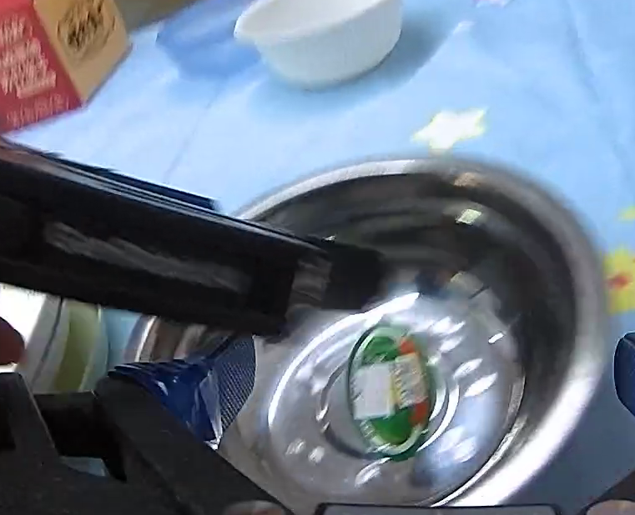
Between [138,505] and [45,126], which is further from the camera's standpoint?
[45,126]

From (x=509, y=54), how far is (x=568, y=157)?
112 millimetres

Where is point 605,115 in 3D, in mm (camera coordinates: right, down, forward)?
(134, -66, 265)

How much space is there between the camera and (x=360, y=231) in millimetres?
193

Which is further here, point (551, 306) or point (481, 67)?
point (481, 67)

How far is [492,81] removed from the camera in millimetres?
322

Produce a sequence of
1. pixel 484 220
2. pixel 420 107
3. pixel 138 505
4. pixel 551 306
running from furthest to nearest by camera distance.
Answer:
pixel 420 107 > pixel 484 220 > pixel 551 306 > pixel 138 505

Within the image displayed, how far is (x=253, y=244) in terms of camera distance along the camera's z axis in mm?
116

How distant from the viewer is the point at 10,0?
46.5 cm

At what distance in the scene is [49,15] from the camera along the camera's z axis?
48.3cm

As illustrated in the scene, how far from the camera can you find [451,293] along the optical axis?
0.18m

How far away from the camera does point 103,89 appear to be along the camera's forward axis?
54.1cm

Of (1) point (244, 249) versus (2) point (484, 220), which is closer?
(1) point (244, 249)

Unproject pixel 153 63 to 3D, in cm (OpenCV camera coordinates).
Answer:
(-15.6, -17.2, 54.3)

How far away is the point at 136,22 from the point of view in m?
1.72

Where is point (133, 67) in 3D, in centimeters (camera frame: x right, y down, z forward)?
(-18.1, -17.4, 55.9)

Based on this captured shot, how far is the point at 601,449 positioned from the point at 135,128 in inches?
15.32

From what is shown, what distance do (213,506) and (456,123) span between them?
0.887 feet

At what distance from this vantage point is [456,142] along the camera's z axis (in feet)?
0.95

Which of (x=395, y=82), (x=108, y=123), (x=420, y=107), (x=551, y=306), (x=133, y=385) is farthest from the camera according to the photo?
(x=108, y=123)

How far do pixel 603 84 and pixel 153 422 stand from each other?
0.934 ft

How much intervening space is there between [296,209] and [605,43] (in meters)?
0.23

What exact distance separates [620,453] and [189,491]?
0.12 m
